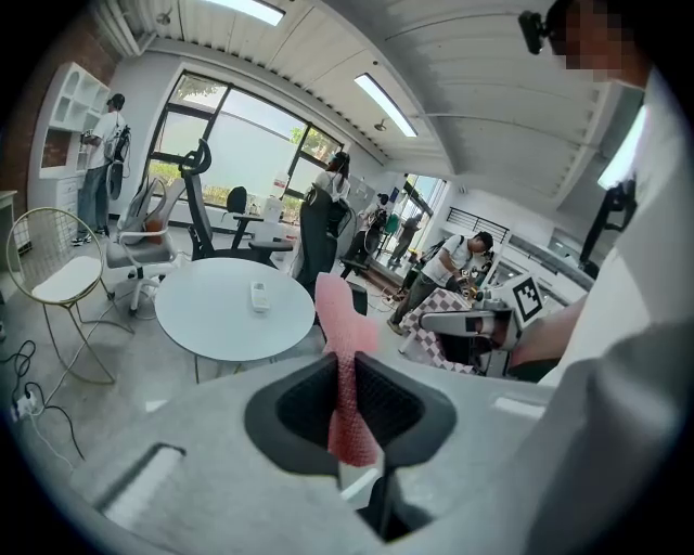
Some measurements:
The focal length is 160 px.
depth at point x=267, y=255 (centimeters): 83.0
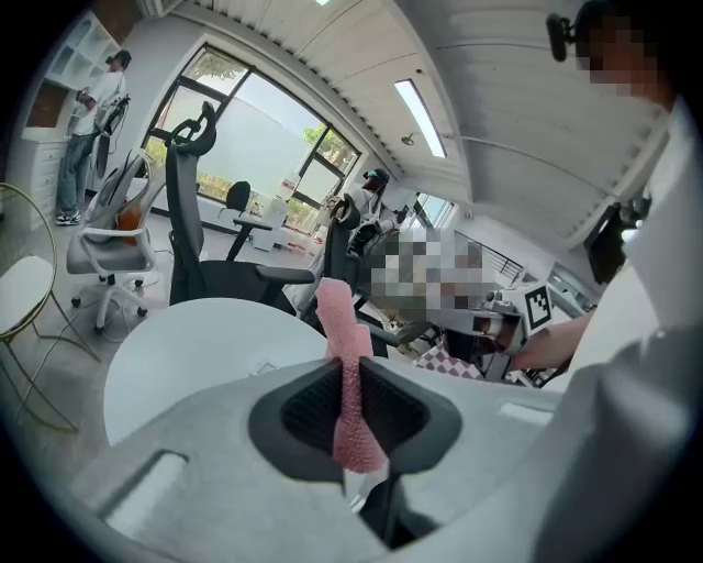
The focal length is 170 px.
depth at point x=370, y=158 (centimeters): 317.6
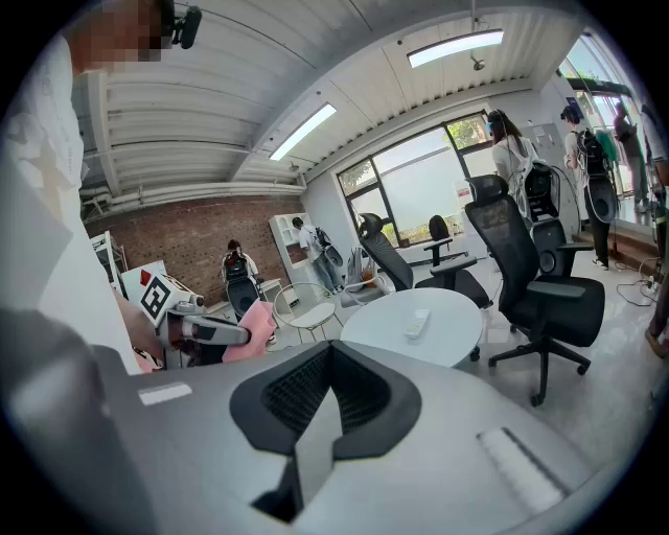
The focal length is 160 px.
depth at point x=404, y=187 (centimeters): 306.9
